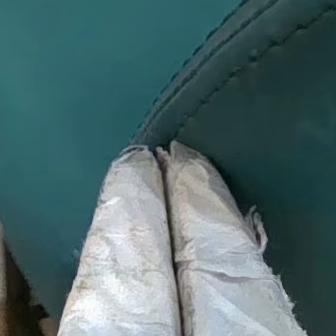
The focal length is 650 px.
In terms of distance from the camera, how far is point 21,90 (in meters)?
0.305

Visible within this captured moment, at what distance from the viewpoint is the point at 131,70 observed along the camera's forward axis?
12.17 inches

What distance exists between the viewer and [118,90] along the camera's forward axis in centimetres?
30.1

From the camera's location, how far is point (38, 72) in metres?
0.309

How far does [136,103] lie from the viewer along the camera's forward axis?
0.296 meters

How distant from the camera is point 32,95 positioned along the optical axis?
0.302m

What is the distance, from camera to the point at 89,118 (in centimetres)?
29.1

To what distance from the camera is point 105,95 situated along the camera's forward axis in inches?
11.77
